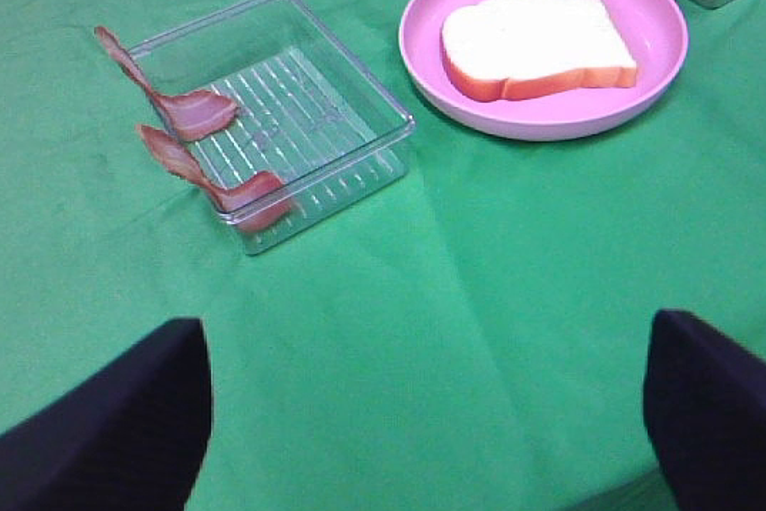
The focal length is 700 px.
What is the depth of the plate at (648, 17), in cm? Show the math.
Real size: about 20.6 cm
Edges: (400, 43), (686, 43)
Size in pixels = 686 - 400 = 286 px
Distance from the camera = focal length * real size / size in pixels = 700 * 20.6 / 286 = 50.4 cm
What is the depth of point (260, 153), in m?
0.499
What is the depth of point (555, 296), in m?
0.411
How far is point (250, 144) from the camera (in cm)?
50.6
